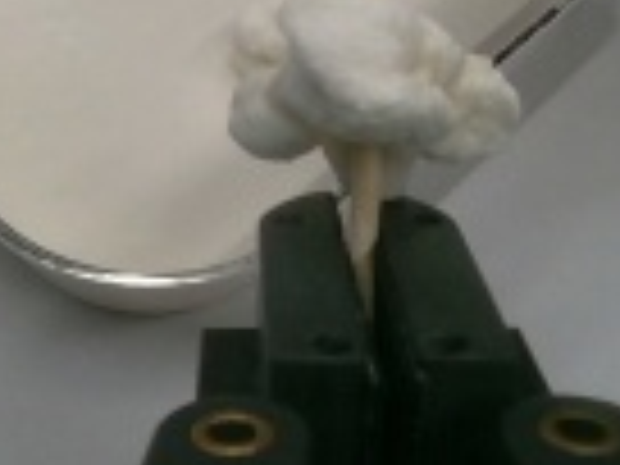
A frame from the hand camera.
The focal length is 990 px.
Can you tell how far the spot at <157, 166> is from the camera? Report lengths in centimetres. Maybe 16.7 centimetres.
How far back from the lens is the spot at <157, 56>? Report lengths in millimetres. That's 183 millimetres.
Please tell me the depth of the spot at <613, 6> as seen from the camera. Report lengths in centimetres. Close to 21.6 centimetres.
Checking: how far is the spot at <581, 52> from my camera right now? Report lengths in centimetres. Somewhere near 20.5 centimetres.
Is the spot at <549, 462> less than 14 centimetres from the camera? yes
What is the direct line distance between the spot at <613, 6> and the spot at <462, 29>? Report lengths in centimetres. Around 3.9 centimetres, point to point.
